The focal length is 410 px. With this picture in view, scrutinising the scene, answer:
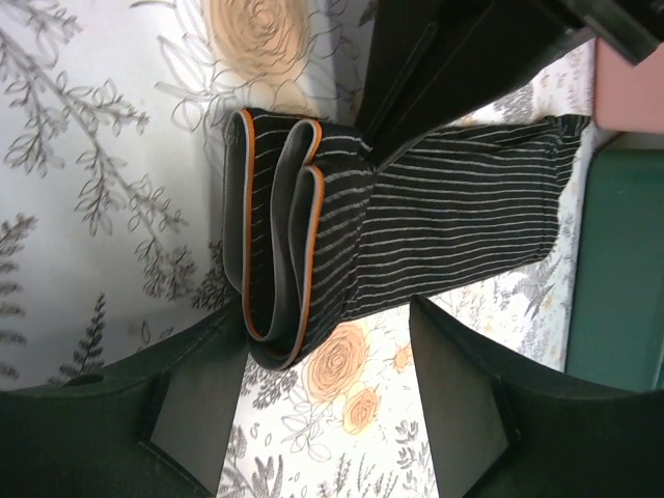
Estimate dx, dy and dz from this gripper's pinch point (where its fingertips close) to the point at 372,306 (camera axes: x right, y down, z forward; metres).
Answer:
(0.020, 0.006, 0.043)

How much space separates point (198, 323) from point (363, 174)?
66 mm

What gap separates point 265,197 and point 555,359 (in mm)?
438

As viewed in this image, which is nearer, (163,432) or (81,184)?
(163,432)

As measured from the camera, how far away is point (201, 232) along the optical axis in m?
0.136

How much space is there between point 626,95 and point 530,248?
0.163m

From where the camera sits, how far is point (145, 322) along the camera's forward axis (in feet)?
0.425

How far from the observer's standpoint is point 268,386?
17.1 cm

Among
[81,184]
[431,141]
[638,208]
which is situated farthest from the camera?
[638,208]

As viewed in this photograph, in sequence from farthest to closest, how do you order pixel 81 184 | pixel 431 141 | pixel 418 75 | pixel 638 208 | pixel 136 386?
pixel 638 208
pixel 431 141
pixel 418 75
pixel 81 184
pixel 136 386

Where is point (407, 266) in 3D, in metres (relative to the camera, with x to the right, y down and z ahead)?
(0.036, 0.006, 0.198)

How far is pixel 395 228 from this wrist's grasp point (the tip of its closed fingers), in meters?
0.057

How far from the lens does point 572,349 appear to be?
45.8 centimetres

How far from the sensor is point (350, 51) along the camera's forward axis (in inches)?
6.26

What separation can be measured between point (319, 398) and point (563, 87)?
28.2 centimetres

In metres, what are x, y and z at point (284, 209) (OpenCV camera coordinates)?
(-0.014, -0.013, 0.118)

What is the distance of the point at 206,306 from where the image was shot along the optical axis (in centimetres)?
14.3

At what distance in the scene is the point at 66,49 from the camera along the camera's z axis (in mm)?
100

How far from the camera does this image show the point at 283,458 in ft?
0.616

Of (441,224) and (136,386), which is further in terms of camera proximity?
(441,224)

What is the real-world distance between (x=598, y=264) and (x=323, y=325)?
37.8 centimetres

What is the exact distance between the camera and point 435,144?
19.3 centimetres

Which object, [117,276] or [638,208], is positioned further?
[638,208]

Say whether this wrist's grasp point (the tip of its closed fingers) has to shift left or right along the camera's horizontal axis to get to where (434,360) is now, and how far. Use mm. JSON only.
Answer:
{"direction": "right", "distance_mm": 30}

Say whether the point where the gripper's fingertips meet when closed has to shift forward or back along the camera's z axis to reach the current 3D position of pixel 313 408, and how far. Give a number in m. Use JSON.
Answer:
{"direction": "forward", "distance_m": 0.045}

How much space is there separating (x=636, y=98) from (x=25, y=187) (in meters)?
0.394

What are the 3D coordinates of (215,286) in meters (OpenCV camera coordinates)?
(-0.041, 0.012, 0.144)
